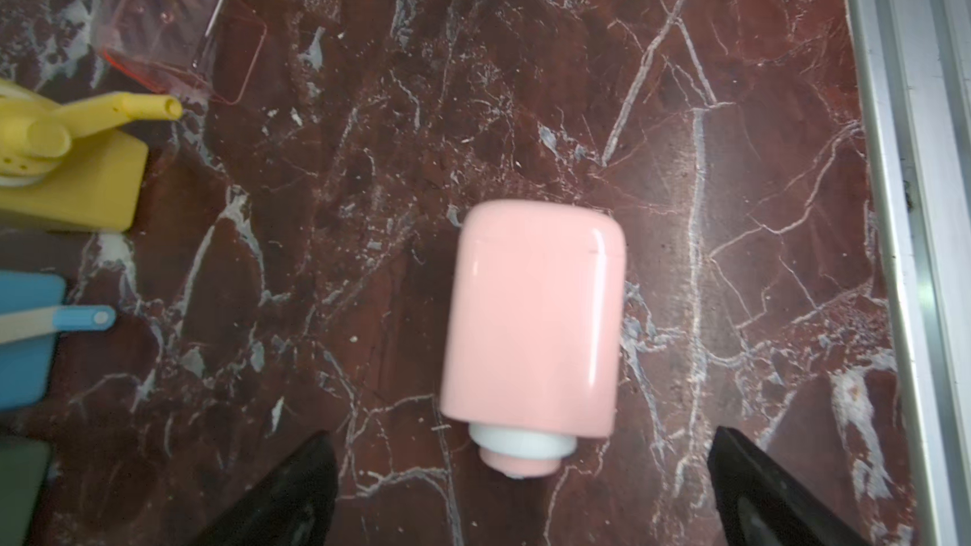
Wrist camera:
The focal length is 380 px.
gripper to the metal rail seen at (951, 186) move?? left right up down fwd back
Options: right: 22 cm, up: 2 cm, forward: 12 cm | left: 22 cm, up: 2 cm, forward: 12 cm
right: 22 cm, up: 2 cm, forward: 12 cm
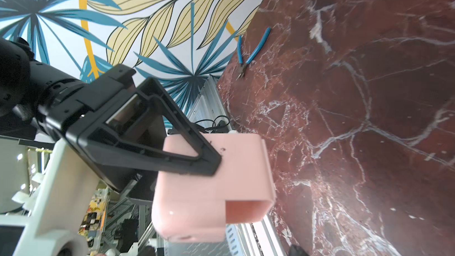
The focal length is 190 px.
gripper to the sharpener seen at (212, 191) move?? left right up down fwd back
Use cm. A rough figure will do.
left: 1 cm, up: 1 cm, forward: 3 cm
